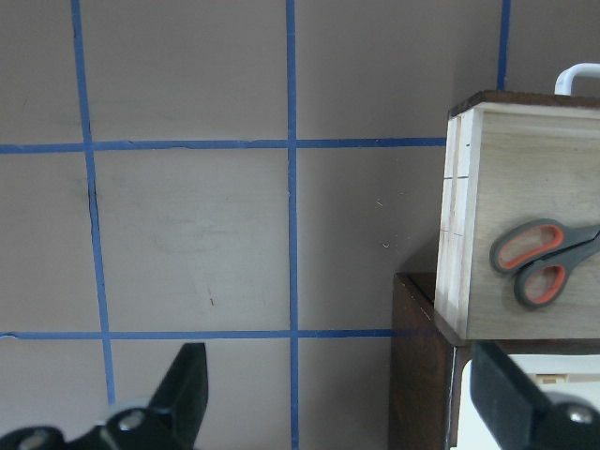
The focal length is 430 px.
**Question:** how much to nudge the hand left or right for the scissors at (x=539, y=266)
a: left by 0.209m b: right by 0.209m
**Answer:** b: right by 0.209m

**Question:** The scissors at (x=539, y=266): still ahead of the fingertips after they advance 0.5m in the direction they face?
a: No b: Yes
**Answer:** a: No

